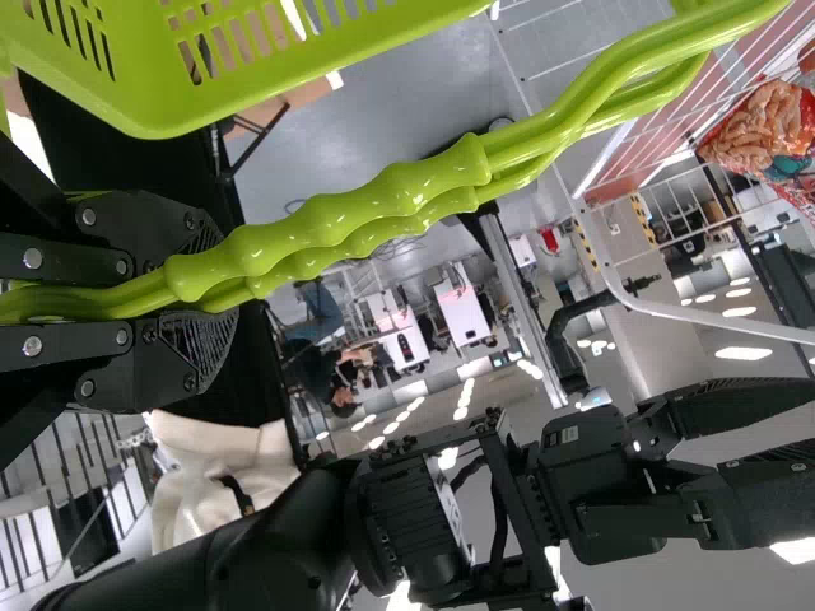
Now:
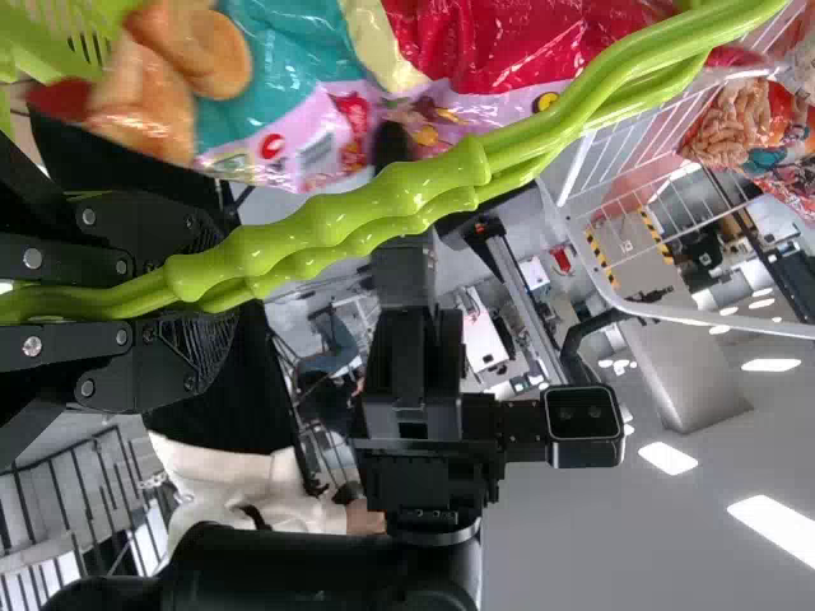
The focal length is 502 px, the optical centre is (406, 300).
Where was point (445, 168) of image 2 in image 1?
moved
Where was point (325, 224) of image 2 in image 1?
moved
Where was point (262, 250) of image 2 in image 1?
moved
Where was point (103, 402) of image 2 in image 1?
on the gripper
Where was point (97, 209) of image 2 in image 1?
on the gripper
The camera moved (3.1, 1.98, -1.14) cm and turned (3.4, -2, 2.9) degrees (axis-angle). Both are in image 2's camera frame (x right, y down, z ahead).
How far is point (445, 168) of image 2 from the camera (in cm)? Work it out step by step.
Same point in image 1: it moved, so can't triangulate
Estimated depth ≈ 13.8 cm
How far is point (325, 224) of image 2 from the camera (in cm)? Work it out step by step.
Same point in image 1: it moved, so can't triangulate
Estimated depth ≈ 13.5 cm
